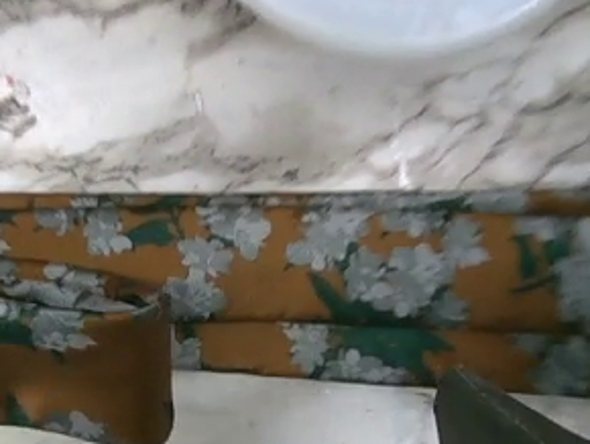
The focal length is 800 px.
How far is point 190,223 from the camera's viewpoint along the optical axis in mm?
218

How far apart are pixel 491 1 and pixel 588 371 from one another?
0.131 m

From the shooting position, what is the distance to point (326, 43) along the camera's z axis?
0.131 meters

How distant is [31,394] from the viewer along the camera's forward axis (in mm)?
182

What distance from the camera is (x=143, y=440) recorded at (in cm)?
19.0

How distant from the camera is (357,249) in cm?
21.8

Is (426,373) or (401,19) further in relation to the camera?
(426,373)

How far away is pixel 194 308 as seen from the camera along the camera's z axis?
0.722 feet

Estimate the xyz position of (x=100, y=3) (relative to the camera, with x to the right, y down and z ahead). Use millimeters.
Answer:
(-57, -64, 236)

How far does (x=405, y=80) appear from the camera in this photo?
0.237 metres

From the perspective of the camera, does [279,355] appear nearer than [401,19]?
No

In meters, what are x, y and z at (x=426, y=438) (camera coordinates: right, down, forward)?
(0.038, 0.063, 0.231)

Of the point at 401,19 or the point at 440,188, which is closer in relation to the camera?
the point at 401,19

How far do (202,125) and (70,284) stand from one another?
6.0 centimetres

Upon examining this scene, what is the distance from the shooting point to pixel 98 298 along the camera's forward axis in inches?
8.01

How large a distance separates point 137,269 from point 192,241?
0.056 ft

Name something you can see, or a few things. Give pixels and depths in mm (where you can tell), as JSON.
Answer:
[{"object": "loose curl", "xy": [15, 341], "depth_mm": 177}, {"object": "tie", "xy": [391, 290]}]

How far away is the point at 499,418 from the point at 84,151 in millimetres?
155
